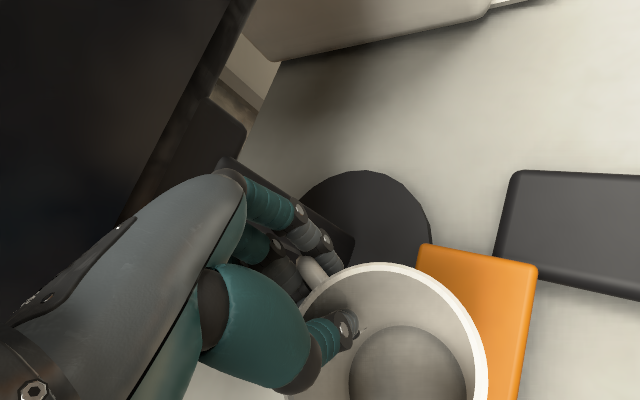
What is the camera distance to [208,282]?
3.71 inches

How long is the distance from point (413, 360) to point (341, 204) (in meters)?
0.245

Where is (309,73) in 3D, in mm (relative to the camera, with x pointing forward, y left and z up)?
(626, 19, 226)

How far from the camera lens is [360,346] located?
226 mm

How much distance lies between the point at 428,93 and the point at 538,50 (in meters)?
0.124

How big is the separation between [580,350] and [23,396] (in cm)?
33.7

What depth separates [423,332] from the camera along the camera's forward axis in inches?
8.62

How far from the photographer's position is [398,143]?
17.67 inches

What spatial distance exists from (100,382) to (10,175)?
0.146 m

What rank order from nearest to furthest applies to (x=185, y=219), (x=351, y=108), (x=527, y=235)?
(x=185, y=219), (x=527, y=235), (x=351, y=108)

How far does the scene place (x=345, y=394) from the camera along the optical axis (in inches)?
8.13

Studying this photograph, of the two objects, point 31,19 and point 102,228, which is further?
point 102,228

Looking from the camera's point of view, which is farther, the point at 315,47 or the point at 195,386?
the point at 315,47

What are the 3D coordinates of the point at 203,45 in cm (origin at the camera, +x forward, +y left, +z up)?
(22.3, 7.4, 9.8)

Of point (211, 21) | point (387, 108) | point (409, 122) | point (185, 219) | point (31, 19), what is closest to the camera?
point (185, 219)

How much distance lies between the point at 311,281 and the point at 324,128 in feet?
1.301

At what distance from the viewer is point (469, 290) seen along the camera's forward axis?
300 mm

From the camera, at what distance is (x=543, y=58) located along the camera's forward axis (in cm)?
38.3

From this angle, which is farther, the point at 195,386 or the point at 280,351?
the point at 195,386

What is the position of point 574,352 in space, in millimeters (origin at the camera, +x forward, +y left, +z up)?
(270, -196, -118)

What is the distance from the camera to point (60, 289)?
79 mm

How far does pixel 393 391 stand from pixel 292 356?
12.8 cm

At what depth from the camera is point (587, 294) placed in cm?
28.0
